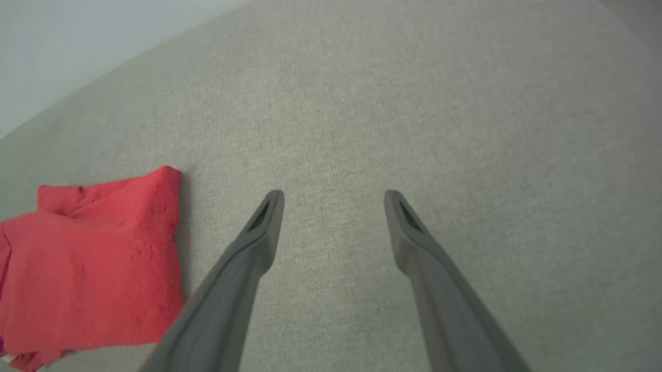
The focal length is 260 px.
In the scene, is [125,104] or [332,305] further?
[125,104]

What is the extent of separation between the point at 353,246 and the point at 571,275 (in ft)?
0.455

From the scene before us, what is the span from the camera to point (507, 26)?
0.717 ft

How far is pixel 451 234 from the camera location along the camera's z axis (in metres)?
0.174

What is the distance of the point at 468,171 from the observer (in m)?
0.184

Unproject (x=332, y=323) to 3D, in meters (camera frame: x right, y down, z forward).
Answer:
(0.002, 0.100, 0.180)

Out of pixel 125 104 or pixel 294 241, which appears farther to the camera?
pixel 125 104

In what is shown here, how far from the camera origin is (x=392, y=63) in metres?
0.232

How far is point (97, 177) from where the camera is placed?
28.9cm

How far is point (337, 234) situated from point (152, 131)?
252 mm

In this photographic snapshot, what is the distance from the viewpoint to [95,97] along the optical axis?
0.380 m

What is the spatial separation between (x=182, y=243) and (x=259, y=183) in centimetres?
8.9

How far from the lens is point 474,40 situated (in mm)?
221

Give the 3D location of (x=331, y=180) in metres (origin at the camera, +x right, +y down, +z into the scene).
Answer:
(0.002, -0.003, 0.207)

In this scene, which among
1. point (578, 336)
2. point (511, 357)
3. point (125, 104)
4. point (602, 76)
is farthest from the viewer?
point (125, 104)

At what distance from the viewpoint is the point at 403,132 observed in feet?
0.674

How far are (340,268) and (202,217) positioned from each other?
0.132 metres

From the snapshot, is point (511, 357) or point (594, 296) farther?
point (594, 296)

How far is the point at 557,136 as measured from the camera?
17.7 centimetres

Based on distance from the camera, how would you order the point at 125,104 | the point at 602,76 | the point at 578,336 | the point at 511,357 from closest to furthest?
the point at 511,357 → the point at 578,336 → the point at 602,76 → the point at 125,104

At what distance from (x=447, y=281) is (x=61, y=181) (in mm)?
446

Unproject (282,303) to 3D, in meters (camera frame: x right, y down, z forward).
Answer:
(-0.036, 0.090, 0.191)

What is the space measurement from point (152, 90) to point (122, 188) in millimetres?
160
